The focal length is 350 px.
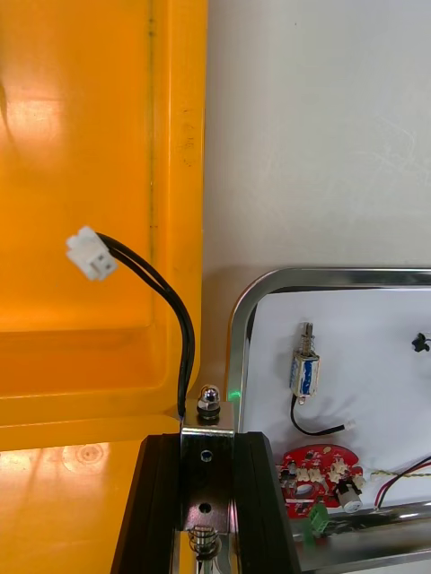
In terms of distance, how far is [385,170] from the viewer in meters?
0.238

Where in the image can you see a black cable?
[177,309]

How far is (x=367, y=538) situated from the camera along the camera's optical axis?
0.301 m

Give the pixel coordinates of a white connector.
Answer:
(92,253)

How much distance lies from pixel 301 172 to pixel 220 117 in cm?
6.2

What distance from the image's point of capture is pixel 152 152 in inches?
8.16

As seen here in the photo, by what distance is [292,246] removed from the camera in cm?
23.9

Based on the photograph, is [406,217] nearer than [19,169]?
No

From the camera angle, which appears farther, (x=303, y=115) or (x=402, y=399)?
(x=402, y=399)

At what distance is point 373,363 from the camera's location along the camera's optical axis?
0.272 meters

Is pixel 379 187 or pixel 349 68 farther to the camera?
pixel 379 187

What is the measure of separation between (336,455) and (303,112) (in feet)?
0.822

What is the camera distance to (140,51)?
7.60 inches

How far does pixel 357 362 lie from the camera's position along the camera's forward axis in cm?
26.9

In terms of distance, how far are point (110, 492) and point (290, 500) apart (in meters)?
0.145

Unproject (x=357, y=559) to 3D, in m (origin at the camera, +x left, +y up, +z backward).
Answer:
(-0.124, -0.231, -0.287)

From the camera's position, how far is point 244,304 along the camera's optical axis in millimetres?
212

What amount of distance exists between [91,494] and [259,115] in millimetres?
288

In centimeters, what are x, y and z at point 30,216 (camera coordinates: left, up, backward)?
(10.3, 3.6, -20.5)
